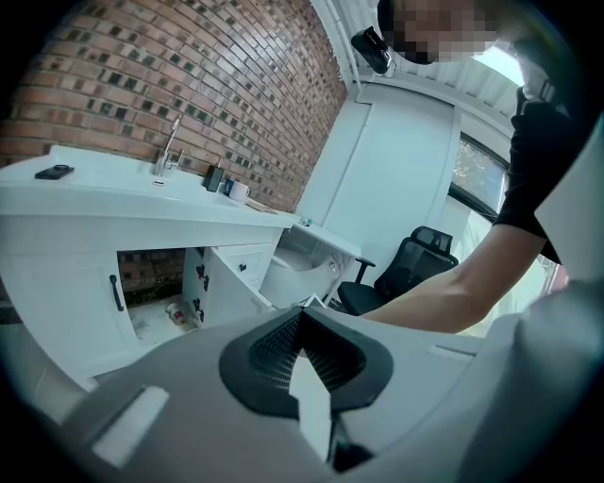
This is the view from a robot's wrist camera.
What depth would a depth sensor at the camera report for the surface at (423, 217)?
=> 1.112 m.
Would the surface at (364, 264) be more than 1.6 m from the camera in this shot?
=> No.
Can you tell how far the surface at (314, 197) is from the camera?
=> 1.584 m.
